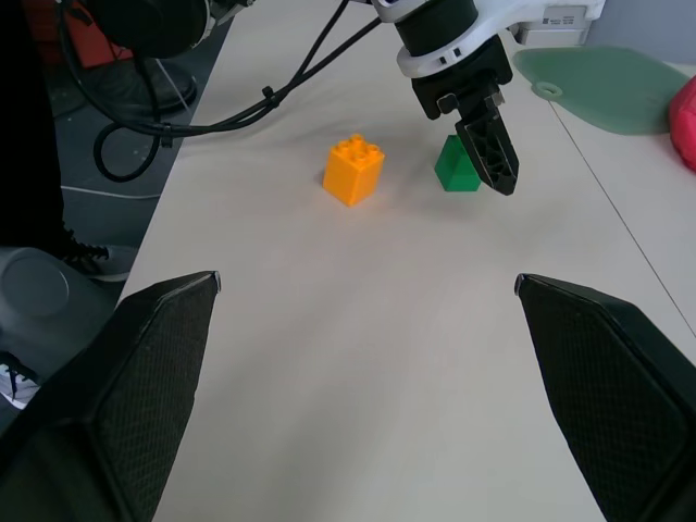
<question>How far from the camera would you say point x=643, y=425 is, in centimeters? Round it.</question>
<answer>around 6 cm</answer>
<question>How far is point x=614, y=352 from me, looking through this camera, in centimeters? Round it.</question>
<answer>around 7 cm</answer>
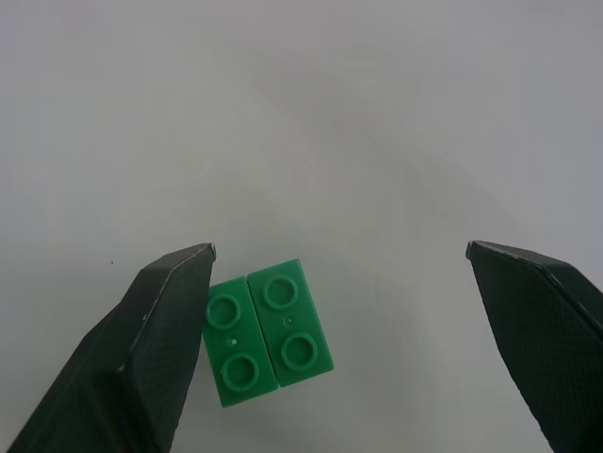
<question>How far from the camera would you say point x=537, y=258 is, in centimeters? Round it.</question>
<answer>around 8 cm</answer>
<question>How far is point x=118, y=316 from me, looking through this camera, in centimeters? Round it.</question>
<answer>around 6 cm</answer>
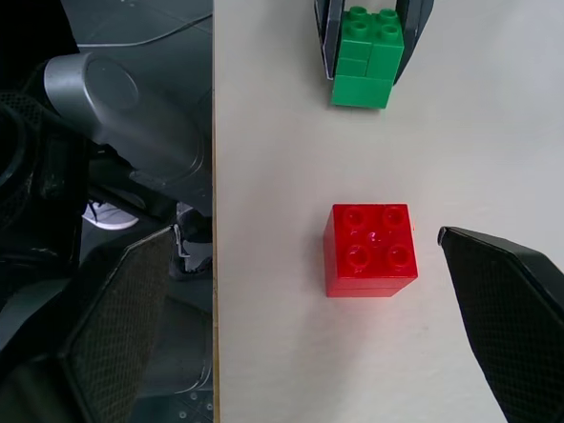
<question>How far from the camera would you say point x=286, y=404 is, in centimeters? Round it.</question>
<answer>around 16 cm</answer>
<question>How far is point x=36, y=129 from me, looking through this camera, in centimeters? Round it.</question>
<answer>around 28 cm</answer>
